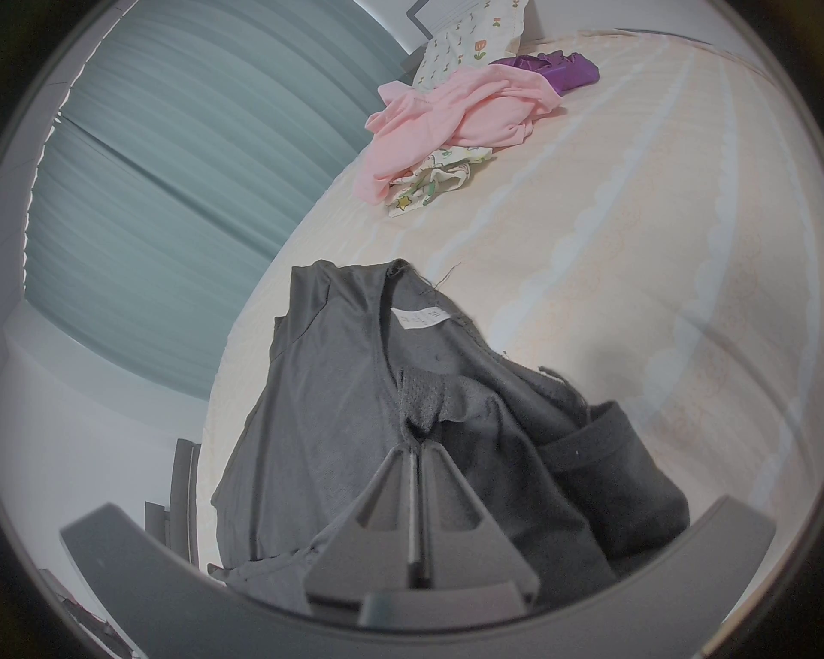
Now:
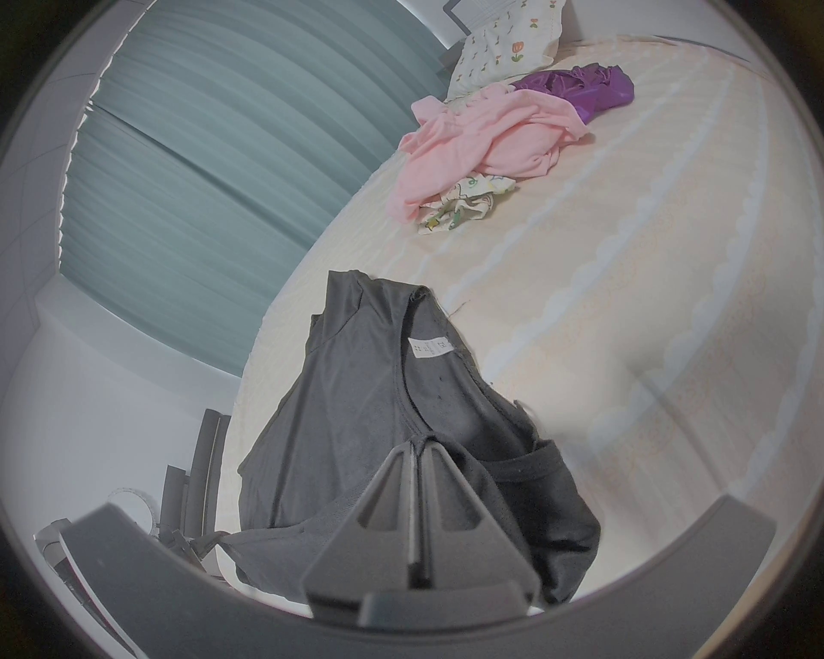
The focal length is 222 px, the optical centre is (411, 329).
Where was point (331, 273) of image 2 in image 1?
[294, 269]
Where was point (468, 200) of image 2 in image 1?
[443, 168]
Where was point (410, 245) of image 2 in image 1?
[381, 228]
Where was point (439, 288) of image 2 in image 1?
[420, 259]
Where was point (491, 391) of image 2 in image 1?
[506, 362]
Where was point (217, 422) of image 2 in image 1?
[191, 452]
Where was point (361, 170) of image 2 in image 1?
[325, 179]
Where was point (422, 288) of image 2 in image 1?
[400, 262]
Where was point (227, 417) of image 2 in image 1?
[198, 446]
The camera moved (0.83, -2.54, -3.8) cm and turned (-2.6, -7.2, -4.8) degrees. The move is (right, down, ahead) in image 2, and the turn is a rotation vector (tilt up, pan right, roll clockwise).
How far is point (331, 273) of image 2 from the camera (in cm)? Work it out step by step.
Match in image 1: (294, 269)
Lens distortion: too large to triangulate
Depth by eye ≈ 38.1 cm
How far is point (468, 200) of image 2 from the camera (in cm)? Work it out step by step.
Match in image 1: (443, 168)
Lens distortion: too large to triangulate
Depth by eye ≈ 21.8 cm
